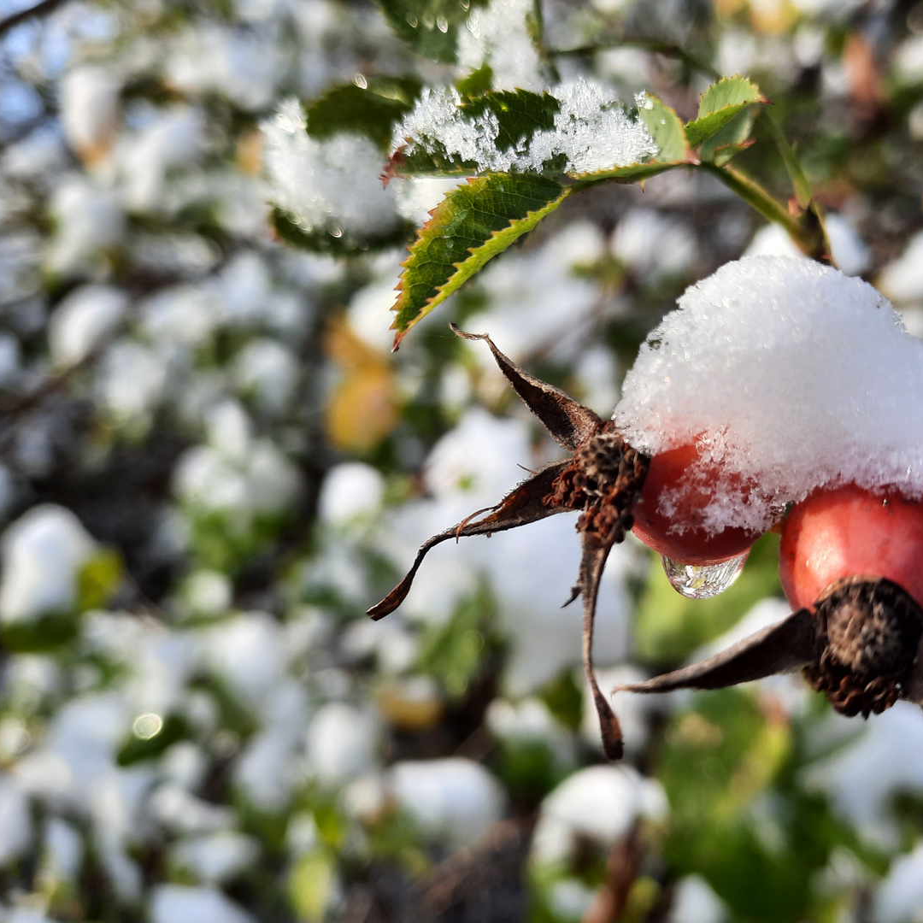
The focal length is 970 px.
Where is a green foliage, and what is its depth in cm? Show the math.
Pixel: (469, 238)
Edge pixels: (393, 308), (542, 176)
Apparent span = √((542 − 393)² + (308 − 176)²) = 199 px
True span ≈ 1.2 cm
Depth = focal length × true span ÷ apparent span = 970 × 1.2 ÷ 199 = 5.8 cm
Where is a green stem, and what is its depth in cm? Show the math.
Pixel: (773, 209)
Edge pixels: (700, 164), (827, 254)
Apparent span = √((827 − 700)² + (254 − 164)²) = 156 px
True span ≈ 1.1 cm
Depth = focal length × true span ÷ apparent span = 970 × 1.1 ÷ 156 = 6.8 cm
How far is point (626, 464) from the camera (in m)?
0.06
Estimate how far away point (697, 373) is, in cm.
5.9
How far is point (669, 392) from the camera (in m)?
0.06
